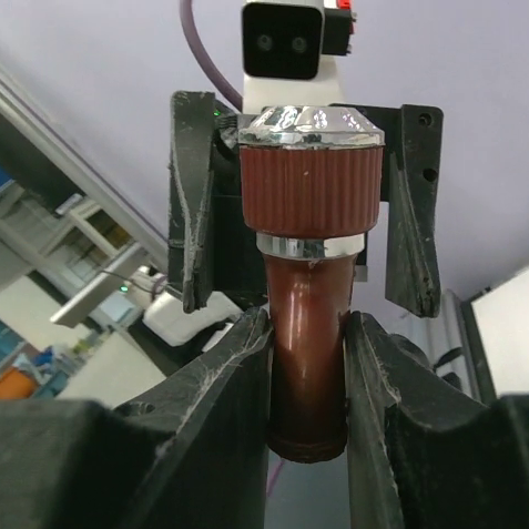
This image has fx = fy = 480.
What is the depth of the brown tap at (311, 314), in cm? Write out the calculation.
True size ≈ 8.7 cm
Edges: (311, 107), (311, 461)
Size in the image = 461 − 107 = 354 px
Distance from the camera = focal length × true size / size in the image = 480 × 8.7 / 354 = 11.8 cm
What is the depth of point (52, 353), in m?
2.721
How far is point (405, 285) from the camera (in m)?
0.206
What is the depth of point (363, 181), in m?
0.117
